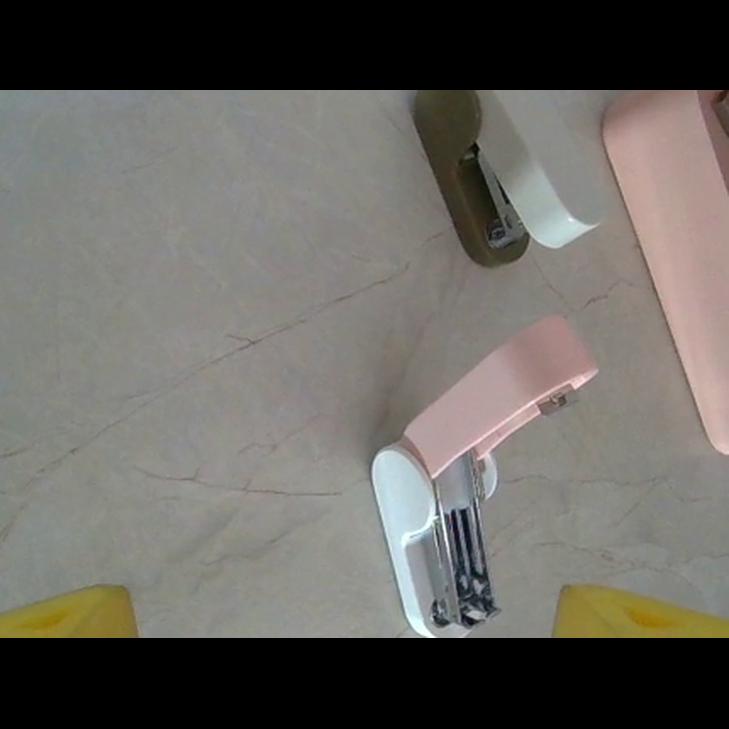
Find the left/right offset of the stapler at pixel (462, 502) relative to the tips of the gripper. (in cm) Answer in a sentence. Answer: The lateral move that lines the hand up with the stapler at pixel (462, 502) is 3.5 cm to the right.
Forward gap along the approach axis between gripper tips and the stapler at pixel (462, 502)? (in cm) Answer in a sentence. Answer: Projected onto the approach axis, the distance from the fingertips to the stapler at pixel (462, 502) comes to 8.8 cm.
